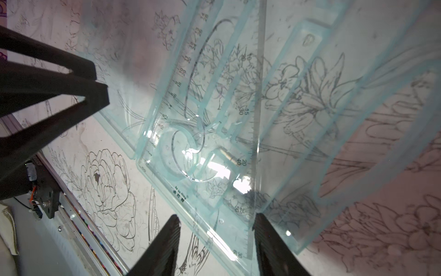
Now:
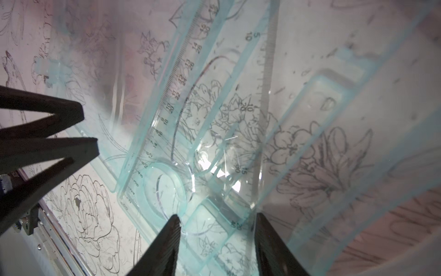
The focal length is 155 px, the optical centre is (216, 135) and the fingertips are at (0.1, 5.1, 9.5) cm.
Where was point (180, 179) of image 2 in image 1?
[191, 132]
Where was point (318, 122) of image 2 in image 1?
[302, 56]
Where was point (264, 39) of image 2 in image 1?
[257, 0]
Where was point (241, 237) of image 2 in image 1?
[246, 172]
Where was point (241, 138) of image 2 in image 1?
[240, 83]
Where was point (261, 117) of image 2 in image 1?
[257, 63]
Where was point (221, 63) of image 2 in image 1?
[224, 25]
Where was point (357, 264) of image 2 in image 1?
[342, 172]
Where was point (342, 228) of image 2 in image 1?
[329, 143]
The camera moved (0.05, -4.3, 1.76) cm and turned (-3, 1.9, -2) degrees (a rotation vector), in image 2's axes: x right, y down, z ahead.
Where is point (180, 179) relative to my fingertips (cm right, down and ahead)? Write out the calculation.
Match in image 1: (191, 132)
Lens distortion: small
With the camera's turn undone = (191, 132) rotated by (3, -1.9, 2) degrees = (186, 123)
Parallax in y = 123 - 179 = -56 px
Pixels from centre = 123 - 135 = -12 px
Depth = (focal length * move down - pixels from centre * move ahead) / parallax = (155 * (-4.3) - (-12) * 1.76) / (-56) = (-666.5 - (-21.12)) / (-56) = -645.38 / (-56) = 11.5 cm
Right of the camera ~ -2.7 cm
Down from the camera ~ 3.0 cm
Offset = (right, down, depth) - fingertips = (-2.7, 3.0, 11.5) - (0.1, 5.1, 9.5) = (-2.8, -2.1, 2.0) cm
Between the fingers? no
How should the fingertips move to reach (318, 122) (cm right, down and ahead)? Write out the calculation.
Match in image 1: (302, 56)
Lens distortion: small, but non-square pixels can throw off triangulation
Depth by eye ~ 7.9 cm
Right of the camera = (x - centre x) * depth / focal length = (318 - 216) * 7.9 / 155 = 5.2 cm
Down from the camera = (y - centre y) * depth / focal length = (122 - 135) * 7.9 / 155 = -0.7 cm
Offset = (right, down, depth) - fingertips = (5.2, -0.7, 7.9) - (0.1, 5.1, 9.5) = (5.1, -5.8, -1.6) cm
Between the fingers? no
